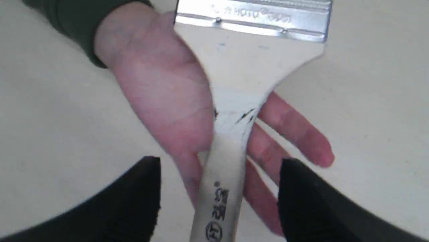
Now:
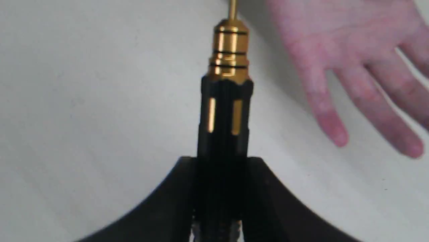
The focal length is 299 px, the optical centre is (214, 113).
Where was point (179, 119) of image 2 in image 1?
out of view
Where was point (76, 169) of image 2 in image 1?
out of view
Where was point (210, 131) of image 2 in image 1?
moved
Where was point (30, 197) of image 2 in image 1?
out of view
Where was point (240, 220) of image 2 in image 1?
on the gripper
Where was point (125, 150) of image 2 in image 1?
out of view
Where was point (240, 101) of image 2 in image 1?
moved
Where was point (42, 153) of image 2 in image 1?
out of view
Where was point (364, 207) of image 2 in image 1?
out of view
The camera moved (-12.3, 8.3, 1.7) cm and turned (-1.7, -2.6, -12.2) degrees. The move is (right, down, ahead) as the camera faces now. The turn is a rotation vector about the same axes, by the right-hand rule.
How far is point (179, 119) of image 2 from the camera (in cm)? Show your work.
In image 1: out of view, so can't triangulate
Depth ≈ 29.5 cm
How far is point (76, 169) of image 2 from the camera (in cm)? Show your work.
In image 1: out of view, so can't triangulate
Depth ≈ 28.7 cm
